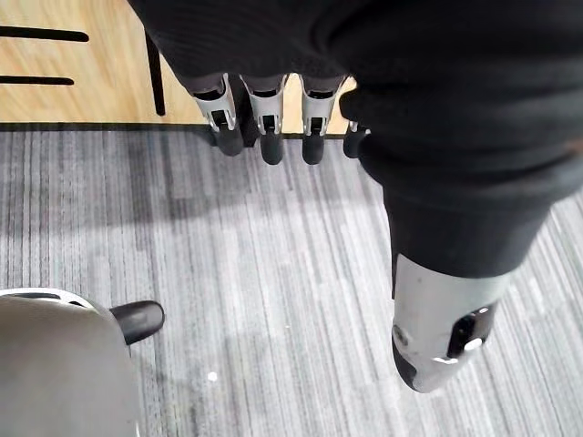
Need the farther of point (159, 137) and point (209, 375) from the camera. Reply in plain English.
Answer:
I'd go with point (159, 137).
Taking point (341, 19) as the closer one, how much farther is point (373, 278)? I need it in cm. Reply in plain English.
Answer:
Roughly 67.3 cm.
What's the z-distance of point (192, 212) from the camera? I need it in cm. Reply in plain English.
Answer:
Close to 62.5 cm.
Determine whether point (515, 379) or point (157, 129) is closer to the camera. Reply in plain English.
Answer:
Looks like point (157, 129).
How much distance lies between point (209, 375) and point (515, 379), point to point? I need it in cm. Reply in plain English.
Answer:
Straight line: 84.1 cm.
